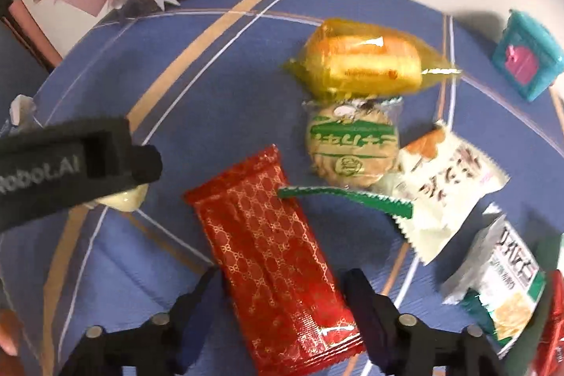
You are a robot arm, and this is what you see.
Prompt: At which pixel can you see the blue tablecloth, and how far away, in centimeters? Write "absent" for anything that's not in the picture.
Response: 237,87, 17 cm

